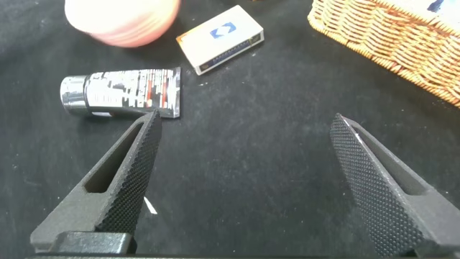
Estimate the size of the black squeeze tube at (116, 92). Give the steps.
True size: about 13.0 cm
Edge pixels: (60, 92), (180, 92)
Size in pixels = 180 - 60 = 120 px
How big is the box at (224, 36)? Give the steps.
True size: about 9.5 cm
Edge pixels: (187, 57), (254, 20)
Size in pixels = sqrt((254 - 187)^2 + (57 - 20)^2) = 77 px
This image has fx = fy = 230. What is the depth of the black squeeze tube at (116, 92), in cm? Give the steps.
Depth = focal length * true size / size in pixels = 230 * 13.0 / 120 = 24.9 cm
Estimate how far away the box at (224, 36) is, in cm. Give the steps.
Depth = focal length * true size / size in pixels = 230 * 9.5 / 77 = 28.4 cm
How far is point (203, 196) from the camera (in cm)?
22.0
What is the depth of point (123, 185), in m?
0.081
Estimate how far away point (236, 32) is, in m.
0.287
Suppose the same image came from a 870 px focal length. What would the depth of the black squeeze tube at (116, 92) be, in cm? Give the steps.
Depth = focal length * true size / size in pixels = 870 * 13.0 / 120 = 94.2 cm
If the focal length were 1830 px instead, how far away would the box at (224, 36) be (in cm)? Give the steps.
Depth = focal length * true size / size in pixels = 1830 * 9.5 / 77 = 225.8 cm
